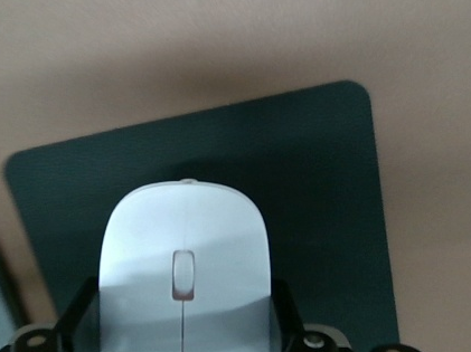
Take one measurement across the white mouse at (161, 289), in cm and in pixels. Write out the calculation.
Actual span ~ 5.7 cm
Opposite edges: (100, 289), (270, 289)
Span in pixels = 270 - 100 = 170 px
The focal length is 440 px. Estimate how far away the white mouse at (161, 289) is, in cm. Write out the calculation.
Distance = focal length * actual span / span in pixels = 440 * 5.7 / 170 = 14.8 cm
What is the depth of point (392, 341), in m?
0.216
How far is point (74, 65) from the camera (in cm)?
17.9
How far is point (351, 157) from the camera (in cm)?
18.9
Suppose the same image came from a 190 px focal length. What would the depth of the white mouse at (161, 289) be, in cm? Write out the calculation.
Distance = focal length * actual span / span in pixels = 190 * 5.7 / 170 = 6.4 cm
